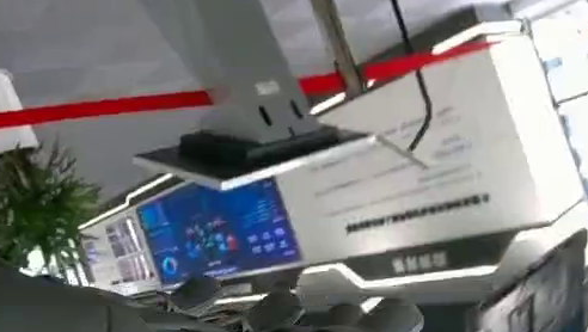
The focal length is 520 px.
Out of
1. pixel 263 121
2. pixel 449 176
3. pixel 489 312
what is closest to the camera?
pixel 263 121

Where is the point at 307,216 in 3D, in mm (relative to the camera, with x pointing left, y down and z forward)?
(-171, 668, 6749)

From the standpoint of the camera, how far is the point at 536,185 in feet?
16.313

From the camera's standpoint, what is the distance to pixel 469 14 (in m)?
5.137

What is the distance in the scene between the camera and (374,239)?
6.186m

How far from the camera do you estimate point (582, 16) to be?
5.512 m

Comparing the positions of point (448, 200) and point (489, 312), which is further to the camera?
point (448, 200)

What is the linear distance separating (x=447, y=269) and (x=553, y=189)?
134.3cm

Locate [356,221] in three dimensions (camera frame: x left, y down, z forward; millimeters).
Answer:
(-751, 680, 6301)

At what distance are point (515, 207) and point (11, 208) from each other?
14.506ft

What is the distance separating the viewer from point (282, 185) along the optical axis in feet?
22.722

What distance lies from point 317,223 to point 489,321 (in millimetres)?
4268

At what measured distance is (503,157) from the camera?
5.120 m

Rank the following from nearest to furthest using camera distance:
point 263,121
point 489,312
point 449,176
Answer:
1. point 263,121
2. point 489,312
3. point 449,176

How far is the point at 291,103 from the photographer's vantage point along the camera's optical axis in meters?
1.184

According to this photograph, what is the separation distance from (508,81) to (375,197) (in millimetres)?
1875

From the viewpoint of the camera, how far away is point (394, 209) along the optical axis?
5954 millimetres

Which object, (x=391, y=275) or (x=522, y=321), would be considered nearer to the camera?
(x=522, y=321)

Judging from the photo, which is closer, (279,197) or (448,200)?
(448,200)

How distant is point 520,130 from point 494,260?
1332mm

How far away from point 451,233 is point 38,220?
13.882ft

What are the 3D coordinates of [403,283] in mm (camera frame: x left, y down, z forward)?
(-1262, 1373, 6023)

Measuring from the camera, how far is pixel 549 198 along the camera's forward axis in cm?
501.5
